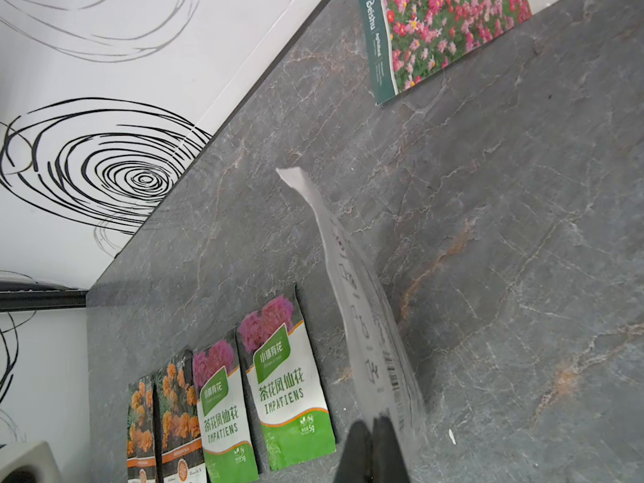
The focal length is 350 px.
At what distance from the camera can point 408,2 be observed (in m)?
0.28

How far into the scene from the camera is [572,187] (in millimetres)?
189

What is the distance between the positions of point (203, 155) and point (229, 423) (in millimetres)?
327

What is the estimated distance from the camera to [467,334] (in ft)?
0.75

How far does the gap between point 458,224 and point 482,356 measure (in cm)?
8.5

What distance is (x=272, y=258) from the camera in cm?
39.1

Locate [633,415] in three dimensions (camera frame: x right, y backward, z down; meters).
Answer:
(0.163, -0.162, 0.085)

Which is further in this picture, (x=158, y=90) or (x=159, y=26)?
(x=158, y=90)

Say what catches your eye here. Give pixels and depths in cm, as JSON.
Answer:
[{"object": "red-pink flower packet", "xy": [456, 4], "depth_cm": 25.3}]

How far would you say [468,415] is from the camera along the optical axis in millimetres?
225

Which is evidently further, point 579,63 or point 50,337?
point 50,337

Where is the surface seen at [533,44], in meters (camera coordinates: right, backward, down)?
(0.139, -0.210, -0.121)

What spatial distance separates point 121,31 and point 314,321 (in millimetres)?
351

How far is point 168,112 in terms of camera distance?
0.51 metres

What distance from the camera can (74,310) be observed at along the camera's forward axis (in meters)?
0.89

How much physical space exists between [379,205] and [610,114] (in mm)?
166

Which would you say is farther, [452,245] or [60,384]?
[60,384]

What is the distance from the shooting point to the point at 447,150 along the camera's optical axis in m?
0.25
